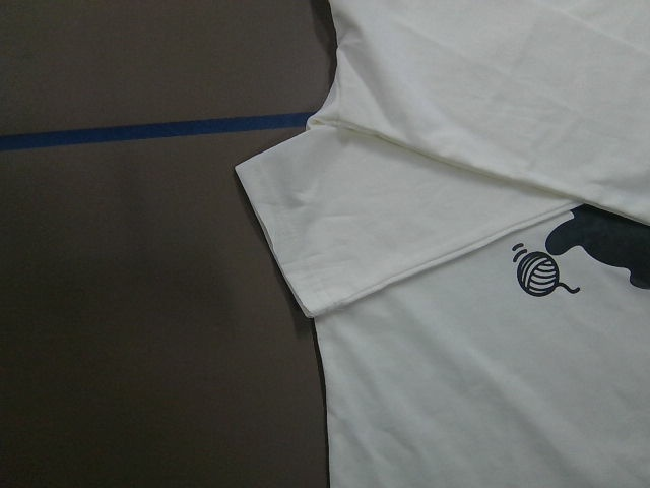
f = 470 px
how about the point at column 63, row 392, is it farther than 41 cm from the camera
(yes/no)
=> no
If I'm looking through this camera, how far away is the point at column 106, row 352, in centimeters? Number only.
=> 30
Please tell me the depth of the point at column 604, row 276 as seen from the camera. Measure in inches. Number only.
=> 13
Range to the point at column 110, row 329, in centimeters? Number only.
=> 30
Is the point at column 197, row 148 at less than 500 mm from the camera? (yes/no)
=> yes
